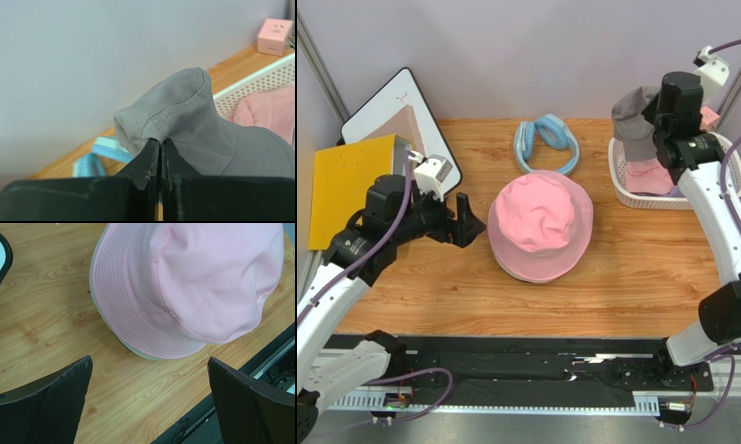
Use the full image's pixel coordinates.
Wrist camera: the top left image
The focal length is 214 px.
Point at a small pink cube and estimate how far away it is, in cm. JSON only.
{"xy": [275, 35], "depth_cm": 48.6}
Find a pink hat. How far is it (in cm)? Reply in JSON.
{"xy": [269, 111], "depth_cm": 41.7}
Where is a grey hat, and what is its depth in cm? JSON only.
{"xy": [202, 123], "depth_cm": 15.7}
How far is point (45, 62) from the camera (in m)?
0.398
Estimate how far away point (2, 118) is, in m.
0.466
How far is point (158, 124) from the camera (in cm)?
13.6
